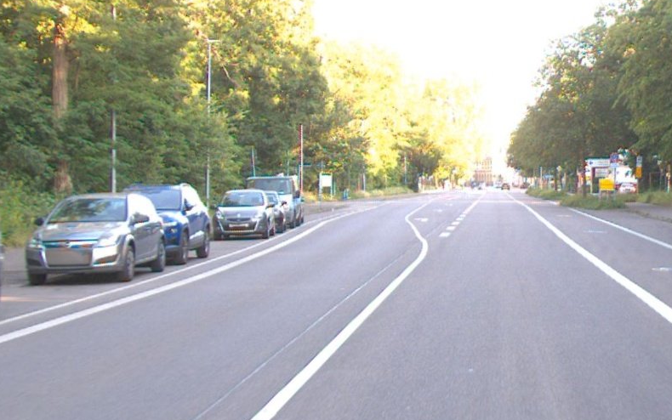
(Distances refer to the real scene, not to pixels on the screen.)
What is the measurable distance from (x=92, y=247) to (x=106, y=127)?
29.2 metres

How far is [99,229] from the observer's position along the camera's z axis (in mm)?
24259

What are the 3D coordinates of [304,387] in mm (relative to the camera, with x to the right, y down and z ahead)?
(-238, 1301, 10770)

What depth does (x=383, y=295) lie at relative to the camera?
19459mm

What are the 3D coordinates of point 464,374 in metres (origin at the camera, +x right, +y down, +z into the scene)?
(1.06, 1.30, 11.35)

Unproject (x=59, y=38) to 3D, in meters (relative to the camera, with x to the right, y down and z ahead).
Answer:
(-8.99, -5.37, 46.63)

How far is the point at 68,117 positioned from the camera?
44309 mm

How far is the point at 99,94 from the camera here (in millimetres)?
47110

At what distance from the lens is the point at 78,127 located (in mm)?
47283

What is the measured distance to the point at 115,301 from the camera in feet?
68.3

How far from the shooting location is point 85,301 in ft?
68.9

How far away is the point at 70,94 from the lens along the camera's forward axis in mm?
46837

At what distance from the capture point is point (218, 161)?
75.1 metres
